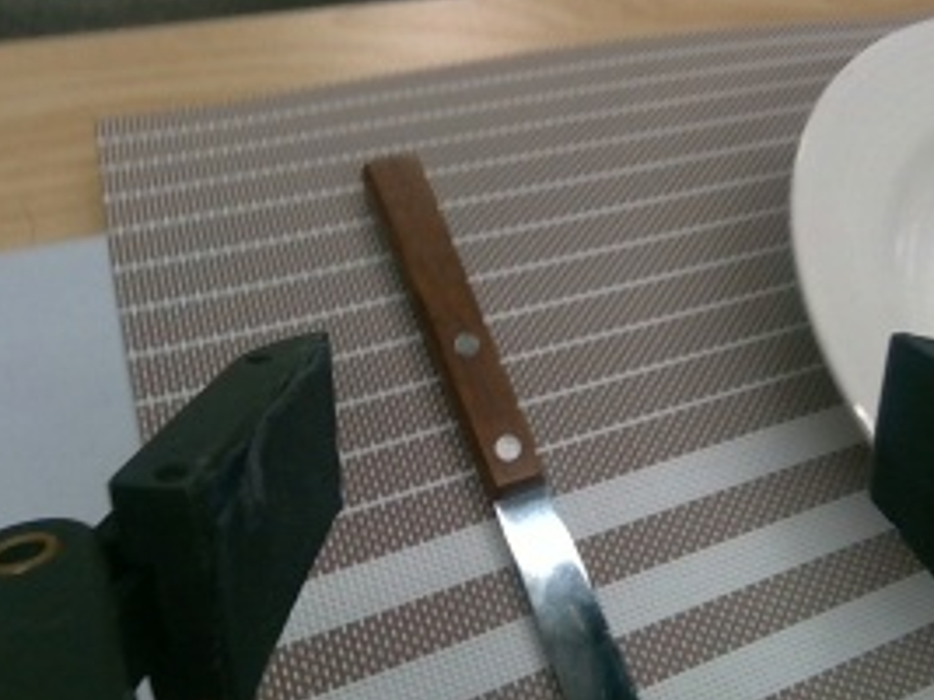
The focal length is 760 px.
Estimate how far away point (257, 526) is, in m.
0.07
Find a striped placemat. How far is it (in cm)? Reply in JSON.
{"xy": [606, 152], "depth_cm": 23.6}
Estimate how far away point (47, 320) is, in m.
0.18
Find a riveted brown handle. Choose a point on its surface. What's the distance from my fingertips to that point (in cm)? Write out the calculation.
Where the fingertips would meet: pixel (596, 381), depth ≈ 11.2 cm
Riveted brown handle: pixel (460, 337), depth ≈ 18.4 cm
Ahead = object depth - fingertip depth = 18.4 - 11.2 = 7.2 cm
Right of the fingertips ≈ -2.6 cm
Down from the fingertips ≈ -0.9 cm
Distance = √(ahead² + right² + down²) = √(7.2² + (-2.6)² + (-0.9)²) = 7.7 cm
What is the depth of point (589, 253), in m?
0.21
